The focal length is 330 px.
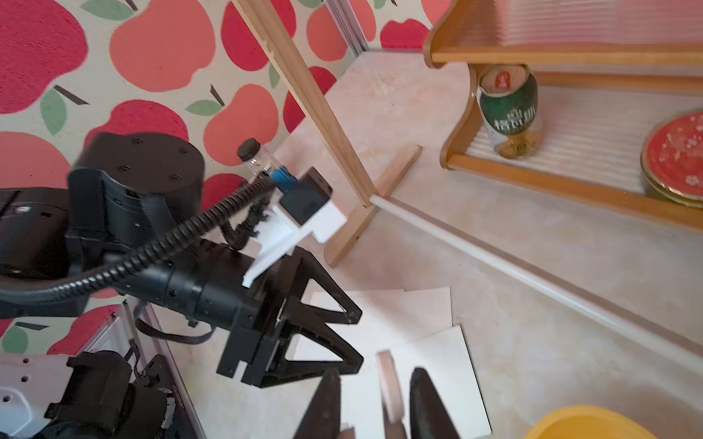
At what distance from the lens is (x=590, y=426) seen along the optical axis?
0.24 metres

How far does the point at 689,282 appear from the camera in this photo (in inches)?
11.19

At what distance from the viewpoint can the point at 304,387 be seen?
42.2cm

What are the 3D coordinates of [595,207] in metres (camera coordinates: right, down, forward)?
(0.274, -0.014, 0.357)

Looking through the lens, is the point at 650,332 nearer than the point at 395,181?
Yes

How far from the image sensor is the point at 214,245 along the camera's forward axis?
274 millimetres

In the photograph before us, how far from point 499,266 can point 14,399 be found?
0.49 meters

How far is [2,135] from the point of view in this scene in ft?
1.78

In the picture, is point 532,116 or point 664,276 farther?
point 532,116

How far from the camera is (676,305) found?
0.28 meters

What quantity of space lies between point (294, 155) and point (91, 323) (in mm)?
516

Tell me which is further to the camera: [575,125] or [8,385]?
[575,125]

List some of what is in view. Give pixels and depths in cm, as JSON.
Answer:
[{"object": "pale clothes peg", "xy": [389, 391], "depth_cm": 9.5}]

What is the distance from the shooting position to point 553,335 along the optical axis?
12.51 inches

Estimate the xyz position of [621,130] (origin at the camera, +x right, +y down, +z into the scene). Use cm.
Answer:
(33.2, -10.2, 38.4)

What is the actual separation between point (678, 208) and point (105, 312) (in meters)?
0.94

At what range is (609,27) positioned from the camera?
280 mm

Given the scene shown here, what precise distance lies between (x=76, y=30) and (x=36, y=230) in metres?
0.49
